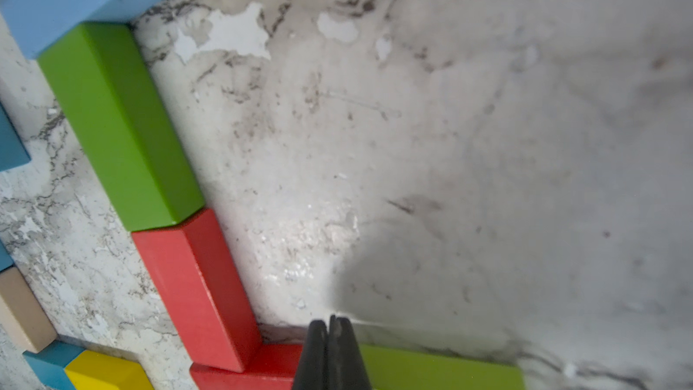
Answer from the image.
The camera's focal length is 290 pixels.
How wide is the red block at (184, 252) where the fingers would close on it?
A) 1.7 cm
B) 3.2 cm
B) 3.2 cm
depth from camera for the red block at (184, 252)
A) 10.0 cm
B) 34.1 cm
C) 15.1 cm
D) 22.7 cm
A) 10.0 cm
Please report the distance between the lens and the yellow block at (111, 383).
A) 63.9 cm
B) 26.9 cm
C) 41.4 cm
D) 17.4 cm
D) 17.4 cm
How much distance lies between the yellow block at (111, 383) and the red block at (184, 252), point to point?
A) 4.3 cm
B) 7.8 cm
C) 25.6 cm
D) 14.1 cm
D) 14.1 cm
